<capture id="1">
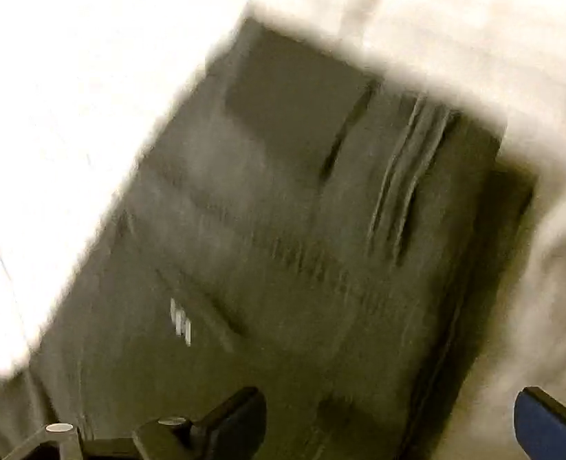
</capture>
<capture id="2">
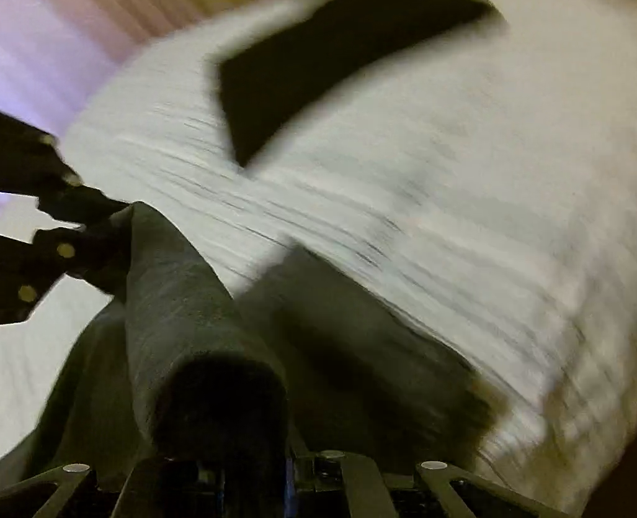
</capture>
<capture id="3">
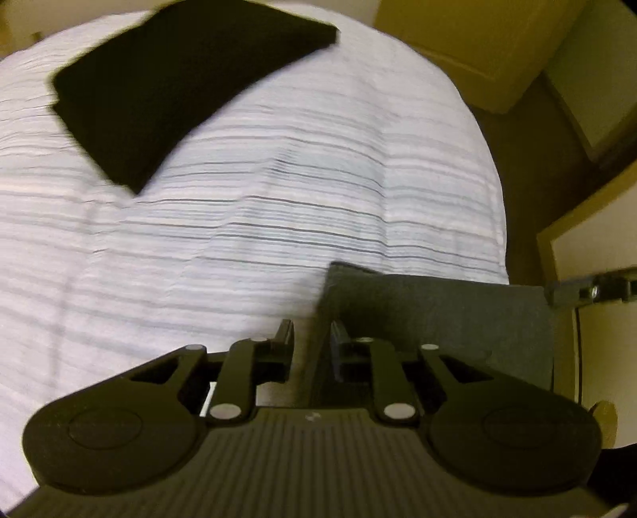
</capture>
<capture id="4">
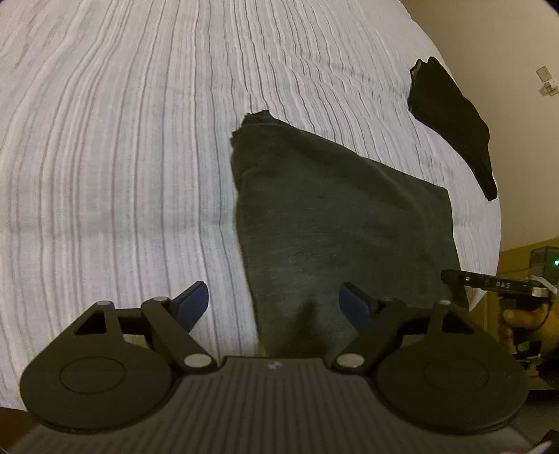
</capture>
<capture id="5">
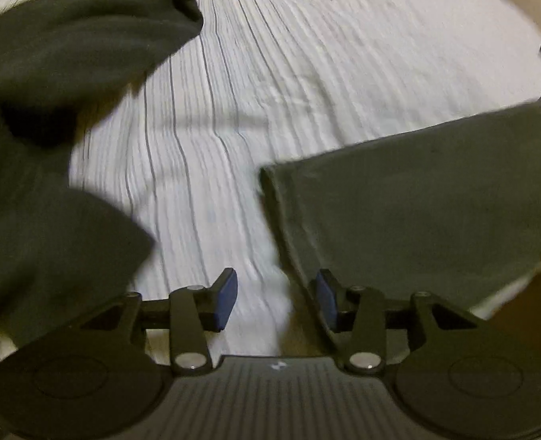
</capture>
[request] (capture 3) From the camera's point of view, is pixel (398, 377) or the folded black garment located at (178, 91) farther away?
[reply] The folded black garment located at (178, 91).
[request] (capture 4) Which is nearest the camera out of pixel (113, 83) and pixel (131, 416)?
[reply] Pixel (131, 416).
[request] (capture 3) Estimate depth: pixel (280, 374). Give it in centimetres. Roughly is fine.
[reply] 9 centimetres.
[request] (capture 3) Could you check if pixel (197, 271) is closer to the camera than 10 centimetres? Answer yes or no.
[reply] No.
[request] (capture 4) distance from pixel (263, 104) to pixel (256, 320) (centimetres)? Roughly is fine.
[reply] 22 centimetres.
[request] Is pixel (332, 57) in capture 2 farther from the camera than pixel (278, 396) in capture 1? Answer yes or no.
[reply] Yes.
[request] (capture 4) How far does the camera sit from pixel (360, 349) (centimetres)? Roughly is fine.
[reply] 7 centimetres.
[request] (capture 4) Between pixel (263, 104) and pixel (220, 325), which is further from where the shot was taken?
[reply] Pixel (263, 104).
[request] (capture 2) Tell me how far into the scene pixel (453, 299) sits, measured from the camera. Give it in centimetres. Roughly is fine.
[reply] 25 centimetres.
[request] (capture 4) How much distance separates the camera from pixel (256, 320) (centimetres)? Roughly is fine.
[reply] 21 centimetres.
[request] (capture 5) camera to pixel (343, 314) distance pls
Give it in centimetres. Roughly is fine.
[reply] 10 centimetres.
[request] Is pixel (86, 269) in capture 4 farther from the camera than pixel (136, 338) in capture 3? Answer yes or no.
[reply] No.
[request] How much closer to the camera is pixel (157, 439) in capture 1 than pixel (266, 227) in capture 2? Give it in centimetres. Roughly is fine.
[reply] 30 centimetres.
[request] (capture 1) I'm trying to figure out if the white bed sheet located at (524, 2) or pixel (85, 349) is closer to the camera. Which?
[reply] The white bed sheet located at (524, 2).
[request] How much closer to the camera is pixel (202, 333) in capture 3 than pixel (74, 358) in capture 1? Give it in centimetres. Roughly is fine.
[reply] 5 centimetres.
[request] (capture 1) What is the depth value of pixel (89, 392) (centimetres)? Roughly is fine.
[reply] 26 centimetres.
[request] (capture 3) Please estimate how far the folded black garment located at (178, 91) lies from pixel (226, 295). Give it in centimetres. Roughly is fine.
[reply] 21 centimetres.
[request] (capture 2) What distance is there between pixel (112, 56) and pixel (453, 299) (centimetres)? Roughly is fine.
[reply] 191 centimetres.
